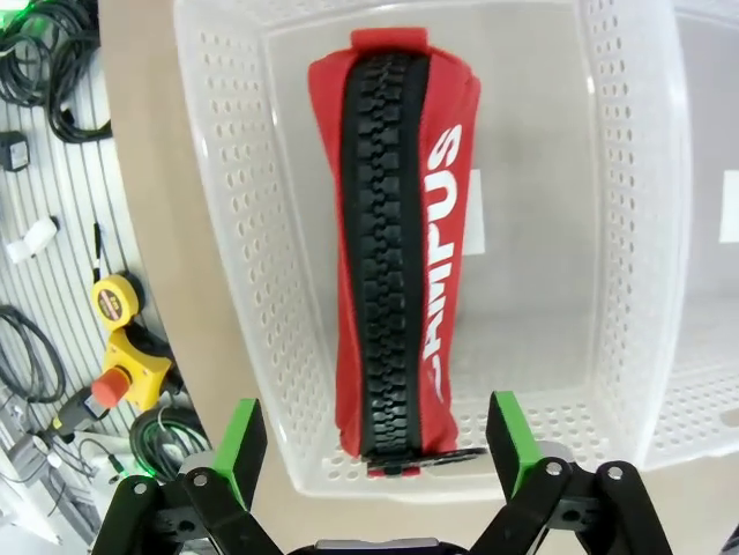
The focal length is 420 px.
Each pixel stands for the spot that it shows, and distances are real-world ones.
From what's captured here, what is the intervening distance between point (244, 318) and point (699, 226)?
11.11 inches

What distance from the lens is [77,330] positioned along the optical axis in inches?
19.34

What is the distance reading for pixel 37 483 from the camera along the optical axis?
0.603 m

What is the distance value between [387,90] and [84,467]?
2.553 ft

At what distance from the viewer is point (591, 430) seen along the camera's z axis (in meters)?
0.237

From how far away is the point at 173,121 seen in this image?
0.239 m

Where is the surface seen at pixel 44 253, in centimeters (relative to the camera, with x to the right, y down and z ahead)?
(-44.7, -4.3, 45.3)

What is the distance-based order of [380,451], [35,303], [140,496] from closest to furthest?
1. [140,496]
2. [380,451]
3. [35,303]

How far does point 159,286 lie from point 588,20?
0.332 metres

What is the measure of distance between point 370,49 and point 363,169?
1.90 inches

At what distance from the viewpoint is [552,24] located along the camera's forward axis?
189 mm

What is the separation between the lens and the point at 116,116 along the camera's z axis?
0.241 meters

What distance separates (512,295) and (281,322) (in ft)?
0.457

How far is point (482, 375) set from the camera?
274 mm

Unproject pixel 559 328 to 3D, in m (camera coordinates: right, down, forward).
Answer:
(0.123, 0.029, 0.255)

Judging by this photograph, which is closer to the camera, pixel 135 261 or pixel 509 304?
pixel 509 304

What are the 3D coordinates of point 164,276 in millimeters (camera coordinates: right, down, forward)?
(-150, -6, 283)

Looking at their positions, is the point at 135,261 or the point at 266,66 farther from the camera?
the point at 135,261

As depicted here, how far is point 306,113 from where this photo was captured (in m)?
0.226

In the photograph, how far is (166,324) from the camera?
29.8cm

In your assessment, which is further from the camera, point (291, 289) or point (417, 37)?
point (291, 289)

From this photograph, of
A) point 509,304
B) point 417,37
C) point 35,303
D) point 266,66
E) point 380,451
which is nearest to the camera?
point 417,37

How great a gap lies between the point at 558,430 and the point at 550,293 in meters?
0.090
